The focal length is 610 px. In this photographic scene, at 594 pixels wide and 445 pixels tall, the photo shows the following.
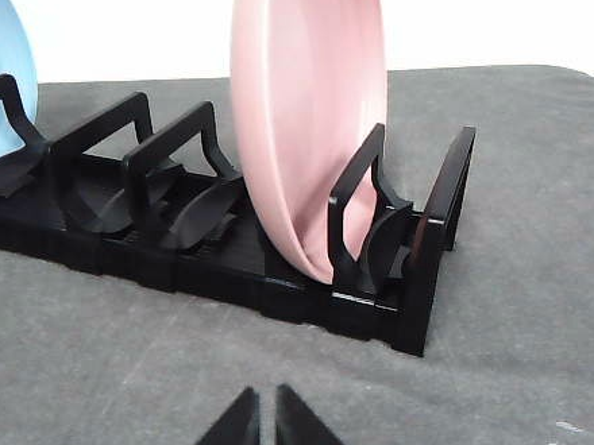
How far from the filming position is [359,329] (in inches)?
12.44

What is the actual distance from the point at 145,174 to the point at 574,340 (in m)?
0.247

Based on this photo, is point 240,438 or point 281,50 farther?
point 281,50

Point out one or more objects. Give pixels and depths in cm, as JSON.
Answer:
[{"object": "black dish rack", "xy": [185, 224], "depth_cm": 37.0}, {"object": "pink plate", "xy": [307, 103], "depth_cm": 35.5}]

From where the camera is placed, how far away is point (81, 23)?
665 mm

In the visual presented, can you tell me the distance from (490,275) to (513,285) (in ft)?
0.047

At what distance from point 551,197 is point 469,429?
9.87 inches

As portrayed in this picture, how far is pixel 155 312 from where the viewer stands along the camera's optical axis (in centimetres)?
33.4

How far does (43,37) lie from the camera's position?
66.6cm

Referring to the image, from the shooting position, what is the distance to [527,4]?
711mm

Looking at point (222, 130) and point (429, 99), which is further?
point (429, 99)

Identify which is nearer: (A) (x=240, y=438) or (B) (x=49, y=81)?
(A) (x=240, y=438)

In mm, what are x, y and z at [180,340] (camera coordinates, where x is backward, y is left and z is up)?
(-314, 61, -62)

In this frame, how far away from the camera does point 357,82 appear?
40.7 cm

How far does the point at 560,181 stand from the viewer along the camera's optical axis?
1.600 ft

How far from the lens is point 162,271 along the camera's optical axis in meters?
0.344

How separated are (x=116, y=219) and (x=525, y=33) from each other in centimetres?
55.3

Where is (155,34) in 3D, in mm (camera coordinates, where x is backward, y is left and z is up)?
(-683, 156, 207)
